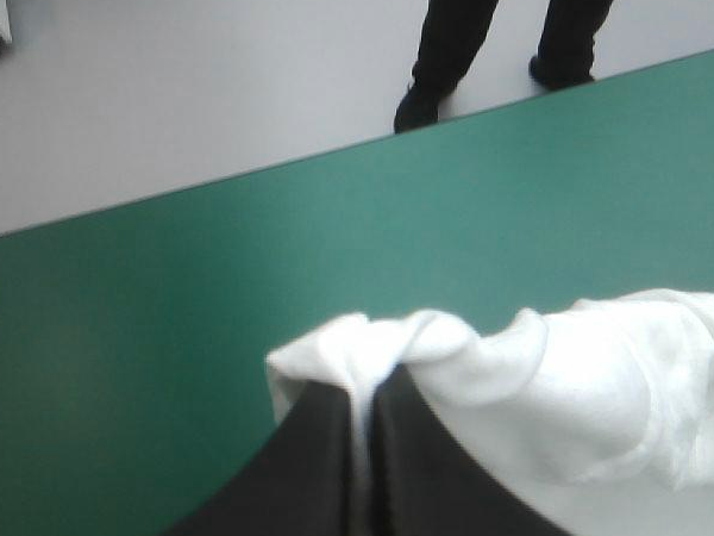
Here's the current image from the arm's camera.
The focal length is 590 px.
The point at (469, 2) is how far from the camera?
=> 1024 mm from the camera.
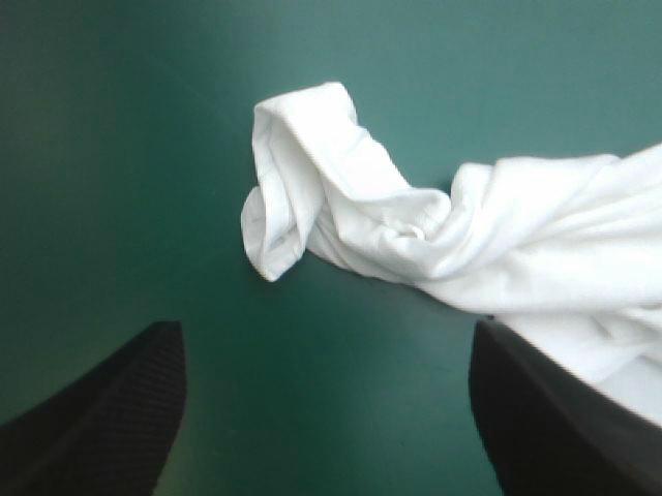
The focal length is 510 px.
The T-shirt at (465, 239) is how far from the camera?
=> 261 mm from the camera.
